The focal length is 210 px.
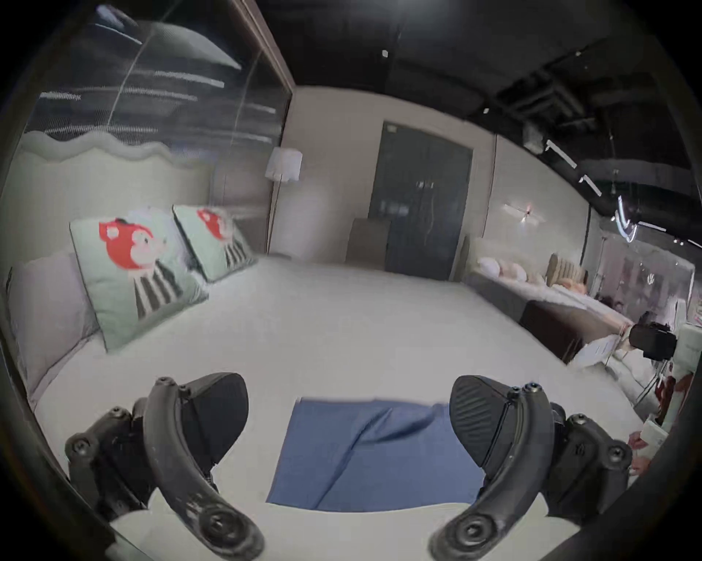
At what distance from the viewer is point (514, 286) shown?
1942mm

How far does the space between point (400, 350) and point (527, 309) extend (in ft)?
6.029

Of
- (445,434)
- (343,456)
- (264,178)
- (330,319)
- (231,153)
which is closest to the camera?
(343,456)

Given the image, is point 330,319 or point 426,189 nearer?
point 330,319

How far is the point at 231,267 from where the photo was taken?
0.873 metres

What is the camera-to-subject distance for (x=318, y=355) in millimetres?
484

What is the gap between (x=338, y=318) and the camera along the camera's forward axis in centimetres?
69.1

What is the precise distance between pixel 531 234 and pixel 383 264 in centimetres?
320.6

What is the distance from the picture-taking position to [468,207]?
2.766 metres

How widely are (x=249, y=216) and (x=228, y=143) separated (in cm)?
89.9

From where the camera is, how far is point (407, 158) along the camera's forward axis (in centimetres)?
254.8

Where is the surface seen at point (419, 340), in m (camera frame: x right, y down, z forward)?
(0.217, 0.194, 0.621)

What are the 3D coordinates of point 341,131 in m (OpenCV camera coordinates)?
(-0.138, -2.066, 2.406)

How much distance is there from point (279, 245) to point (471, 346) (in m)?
2.694

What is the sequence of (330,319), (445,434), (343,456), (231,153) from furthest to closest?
1. (231,153)
2. (330,319)
3. (445,434)
4. (343,456)

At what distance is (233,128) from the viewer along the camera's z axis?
4.289ft

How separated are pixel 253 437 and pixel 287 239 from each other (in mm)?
2758

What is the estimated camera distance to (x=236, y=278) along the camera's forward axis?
0.856 metres

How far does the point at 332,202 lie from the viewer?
2.694 metres

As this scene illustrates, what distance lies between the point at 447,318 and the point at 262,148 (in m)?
2.541

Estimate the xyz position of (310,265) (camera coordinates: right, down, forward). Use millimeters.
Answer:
(-252, -91, 1271)

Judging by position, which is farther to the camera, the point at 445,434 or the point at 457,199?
the point at 457,199

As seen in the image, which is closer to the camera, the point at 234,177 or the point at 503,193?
the point at 234,177
